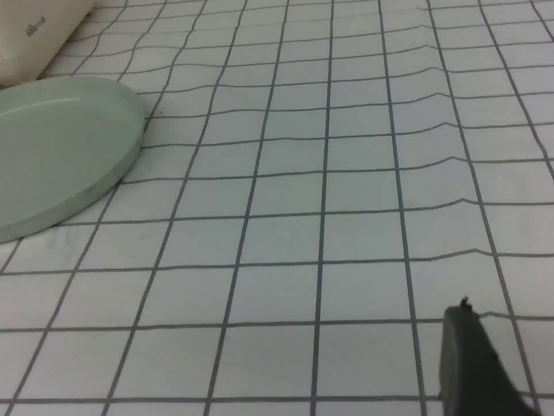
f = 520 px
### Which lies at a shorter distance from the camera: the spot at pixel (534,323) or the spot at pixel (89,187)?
The spot at pixel (534,323).

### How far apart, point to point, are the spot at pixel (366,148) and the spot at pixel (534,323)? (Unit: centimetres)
16.5 cm.

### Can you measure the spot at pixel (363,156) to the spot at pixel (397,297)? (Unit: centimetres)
12.2 cm.

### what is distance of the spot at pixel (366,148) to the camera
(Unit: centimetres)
36.2 cm.

